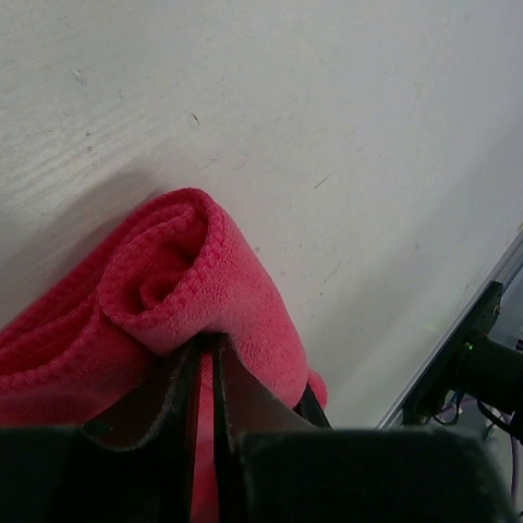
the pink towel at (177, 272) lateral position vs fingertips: left by 0.9 centimeters
